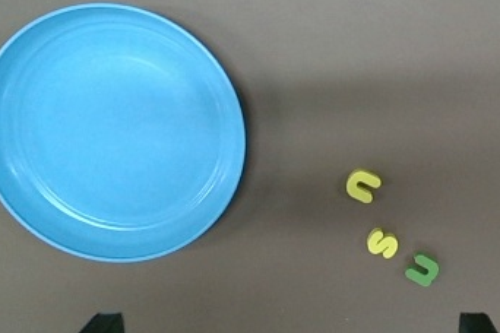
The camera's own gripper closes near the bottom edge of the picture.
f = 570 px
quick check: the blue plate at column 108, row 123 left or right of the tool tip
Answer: left
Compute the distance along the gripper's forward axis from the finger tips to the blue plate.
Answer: approximately 27.5 cm
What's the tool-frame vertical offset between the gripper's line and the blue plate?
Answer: up by 2.9 cm
